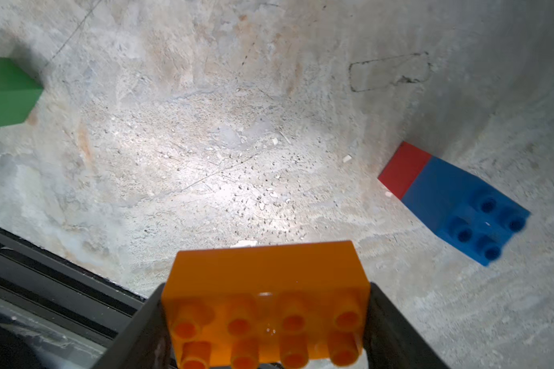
The span of the orange oblong brick along its longest direction is 6.2 cm.
In camera coordinates, the orange oblong brick has a depth of 8.7 cm.
